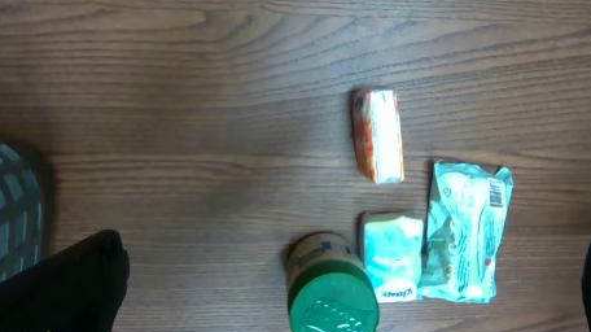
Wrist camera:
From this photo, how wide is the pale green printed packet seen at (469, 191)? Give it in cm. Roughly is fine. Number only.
6
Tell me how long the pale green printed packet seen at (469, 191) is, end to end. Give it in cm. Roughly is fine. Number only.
12
